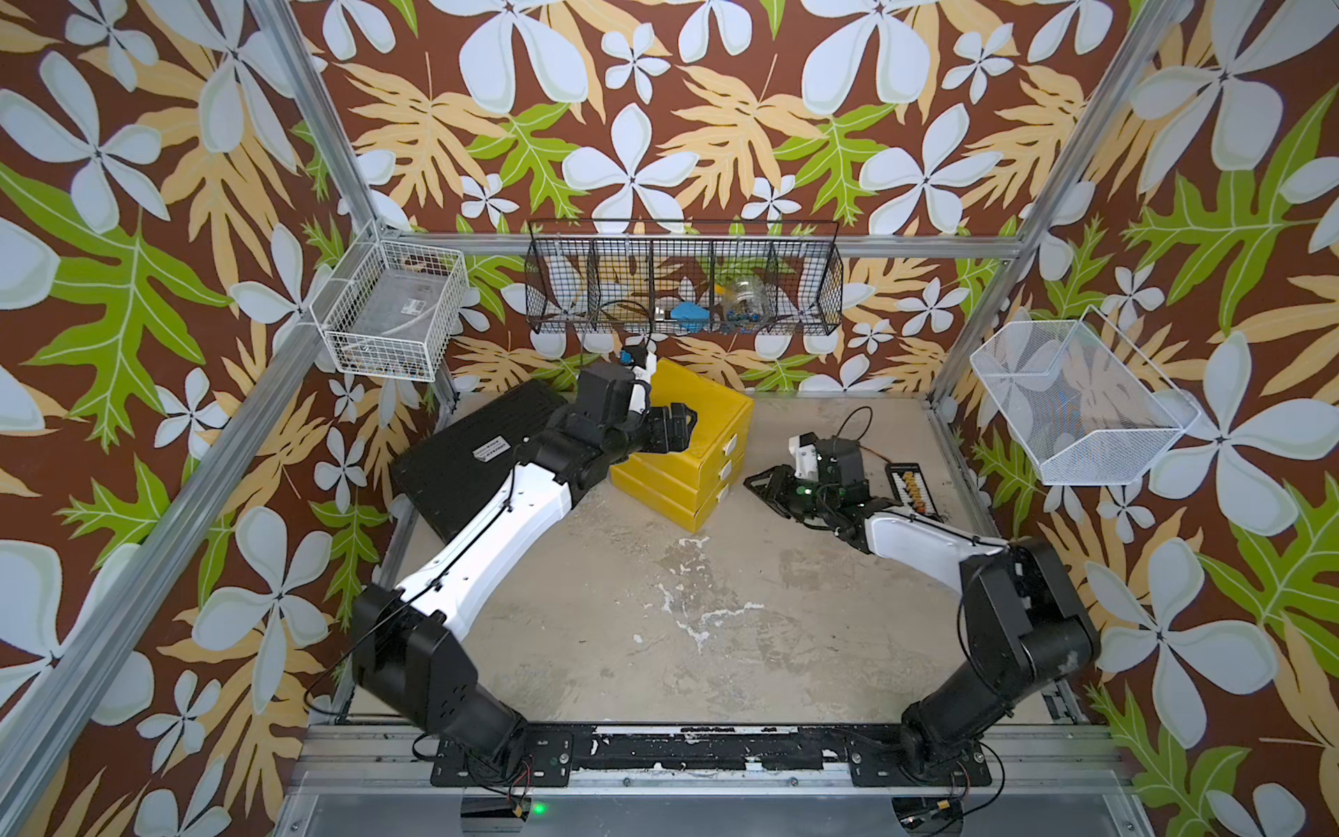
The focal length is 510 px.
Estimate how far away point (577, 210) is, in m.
0.918
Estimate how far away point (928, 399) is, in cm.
126.3
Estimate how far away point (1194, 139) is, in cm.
66.0
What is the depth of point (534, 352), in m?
1.187
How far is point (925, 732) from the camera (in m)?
0.653
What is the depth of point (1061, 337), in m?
0.880
